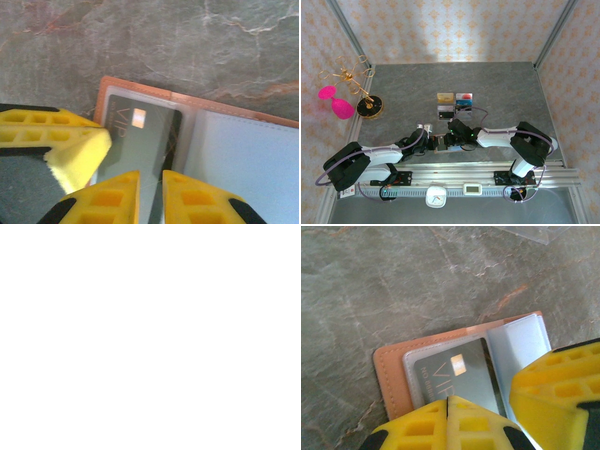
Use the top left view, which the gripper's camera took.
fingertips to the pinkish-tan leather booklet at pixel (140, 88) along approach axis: 0.046 metres
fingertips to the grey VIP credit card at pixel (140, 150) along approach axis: 0.026 metres
